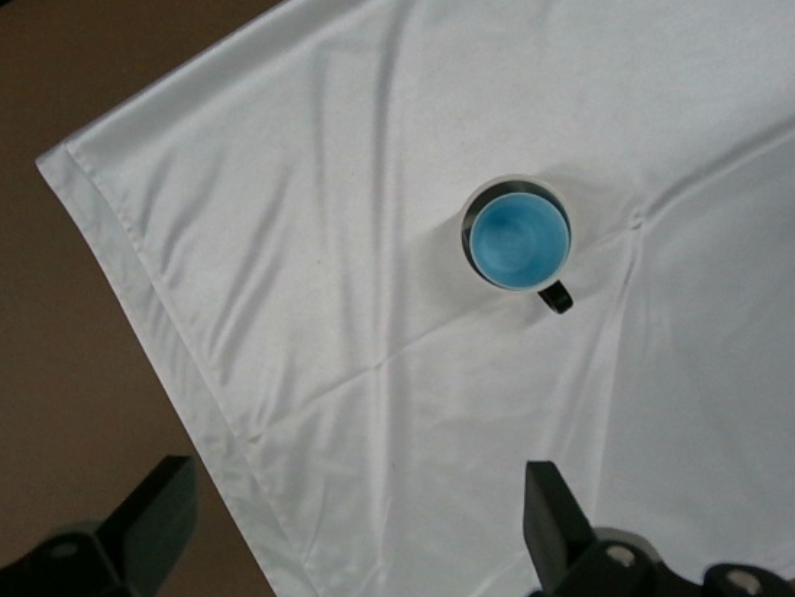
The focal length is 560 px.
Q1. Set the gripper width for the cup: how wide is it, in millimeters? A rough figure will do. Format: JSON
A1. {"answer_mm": 84}

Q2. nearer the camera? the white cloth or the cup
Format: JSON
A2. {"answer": "cup"}

